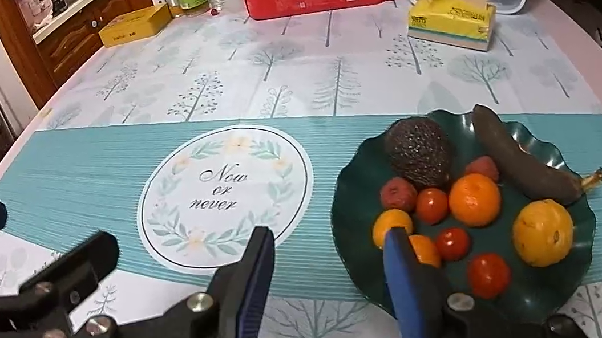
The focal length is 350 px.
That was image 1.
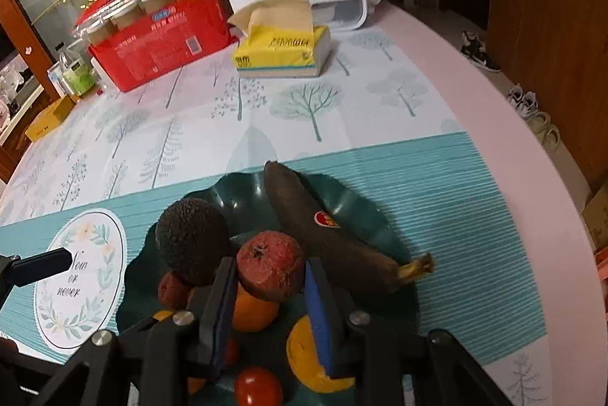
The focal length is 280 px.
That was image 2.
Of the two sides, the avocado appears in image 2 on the left.
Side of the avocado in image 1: right.
